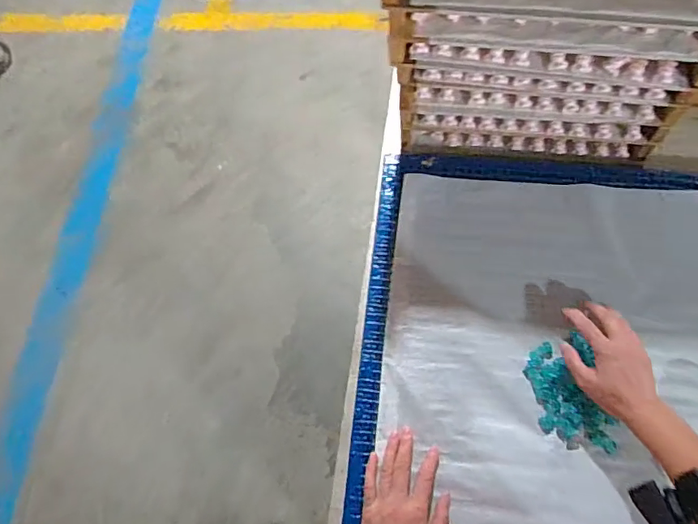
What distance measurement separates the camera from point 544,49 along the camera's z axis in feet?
2.025

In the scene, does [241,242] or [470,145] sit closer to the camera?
[470,145]

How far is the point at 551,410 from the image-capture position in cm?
59.3

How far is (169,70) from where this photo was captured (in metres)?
1.783

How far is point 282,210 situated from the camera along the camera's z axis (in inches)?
63.93

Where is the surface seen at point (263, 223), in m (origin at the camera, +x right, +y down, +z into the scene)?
(-0.264, -0.117, 1.624)

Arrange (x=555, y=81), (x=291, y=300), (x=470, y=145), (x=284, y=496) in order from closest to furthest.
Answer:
(x=555, y=81)
(x=470, y=145)
(x=284, y=496)
(x=291, y=300)

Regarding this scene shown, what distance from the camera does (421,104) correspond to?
74.7 cm

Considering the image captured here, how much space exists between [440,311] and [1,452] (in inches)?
51.34

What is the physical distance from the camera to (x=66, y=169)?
168.5 cm

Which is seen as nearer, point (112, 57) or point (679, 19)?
point (679, 19)

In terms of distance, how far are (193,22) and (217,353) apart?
46.34 inches

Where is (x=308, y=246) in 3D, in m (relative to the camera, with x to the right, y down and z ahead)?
(-0.116, -0.044, 1.544)

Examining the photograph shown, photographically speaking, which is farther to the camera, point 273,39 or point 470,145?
point 273,39

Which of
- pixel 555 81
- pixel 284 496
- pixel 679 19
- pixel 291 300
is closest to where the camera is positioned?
pixel 679 19

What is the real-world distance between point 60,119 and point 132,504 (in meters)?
1.278

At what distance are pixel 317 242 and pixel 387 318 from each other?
2.940 feet

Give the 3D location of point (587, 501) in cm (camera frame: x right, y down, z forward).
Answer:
(27.9, 28.0, 54.6)

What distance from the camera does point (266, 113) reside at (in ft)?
5.871

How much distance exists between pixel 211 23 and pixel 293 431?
1.425 metres

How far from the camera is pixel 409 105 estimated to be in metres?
0.748

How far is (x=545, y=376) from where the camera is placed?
610 mm

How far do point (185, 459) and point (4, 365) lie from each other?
1.872 feet
